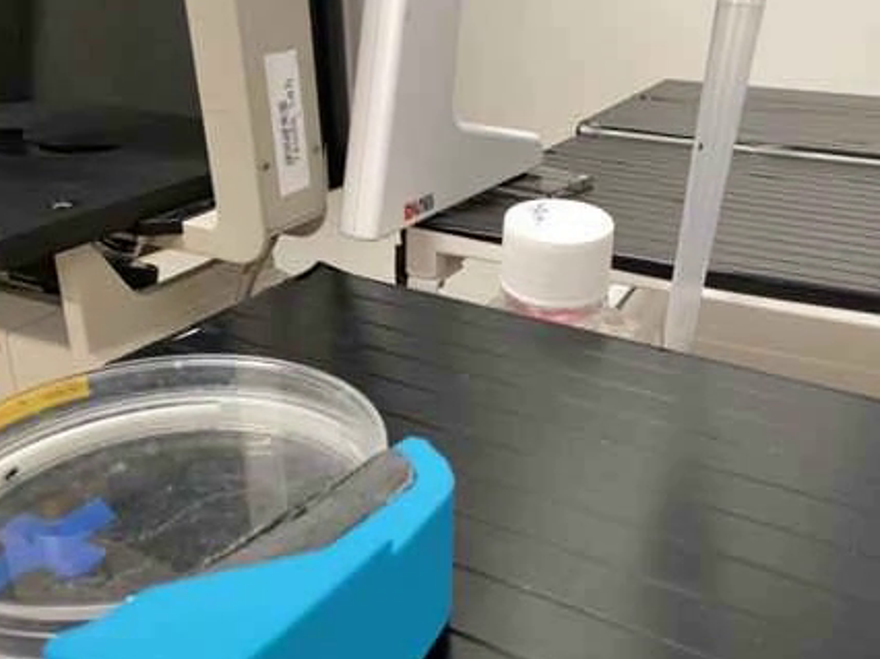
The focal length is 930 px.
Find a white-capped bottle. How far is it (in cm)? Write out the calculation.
Position in the image: (560, 255)
Endpoints: (567, 323), (576, 201)
Span in the image = √((576 − 567)² + (323 − 201)²) = 122 px
Physical span ≈ 3.6 cm
Distance from the camera = focal length × physical span ÷ span in the image = 930 × 3.6 ÷ 122 = 27.4 cm
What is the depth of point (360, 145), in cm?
28.2
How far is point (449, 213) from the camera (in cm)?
30.7
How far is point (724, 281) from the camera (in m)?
0.283
